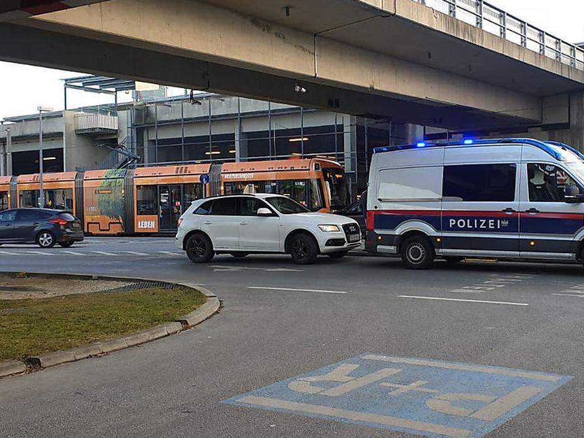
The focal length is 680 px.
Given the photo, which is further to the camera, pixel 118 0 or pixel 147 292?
pixel 118 0

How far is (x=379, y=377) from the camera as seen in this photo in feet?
20.0

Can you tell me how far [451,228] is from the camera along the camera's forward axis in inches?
577

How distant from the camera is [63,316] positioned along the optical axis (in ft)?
29.8

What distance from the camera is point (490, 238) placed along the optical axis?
14.2 metres

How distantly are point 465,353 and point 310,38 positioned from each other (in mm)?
14089

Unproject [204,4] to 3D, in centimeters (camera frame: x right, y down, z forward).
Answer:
(-206, -505, 1608)

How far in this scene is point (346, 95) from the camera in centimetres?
2555

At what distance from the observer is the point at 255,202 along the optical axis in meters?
17.1

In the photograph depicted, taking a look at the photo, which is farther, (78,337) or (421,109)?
(421,109)

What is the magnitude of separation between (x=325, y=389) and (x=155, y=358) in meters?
2.16

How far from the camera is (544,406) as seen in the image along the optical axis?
517 cm

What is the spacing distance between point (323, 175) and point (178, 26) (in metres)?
12.2

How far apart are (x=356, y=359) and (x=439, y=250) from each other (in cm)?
851

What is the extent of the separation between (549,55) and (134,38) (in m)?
18.7

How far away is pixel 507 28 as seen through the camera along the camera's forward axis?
2383 centimetres

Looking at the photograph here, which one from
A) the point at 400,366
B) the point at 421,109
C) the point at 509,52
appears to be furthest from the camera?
the point at 421,109

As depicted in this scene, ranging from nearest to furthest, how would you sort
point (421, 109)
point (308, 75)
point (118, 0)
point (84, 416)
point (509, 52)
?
1. point (84, 416)
2. point (118, 0)
3. point (308, 75)
4. point (509, 52)
5. point (421, 109)

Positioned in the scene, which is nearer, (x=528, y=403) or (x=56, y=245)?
(x=528, y=403)

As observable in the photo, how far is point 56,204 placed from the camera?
3390 centimetres

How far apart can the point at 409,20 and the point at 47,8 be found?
475 inches

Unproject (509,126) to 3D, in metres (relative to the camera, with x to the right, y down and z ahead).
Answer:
(10.71, -4.57, 33.91)

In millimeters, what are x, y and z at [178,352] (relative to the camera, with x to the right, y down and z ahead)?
(-1224, 1437, 7322)
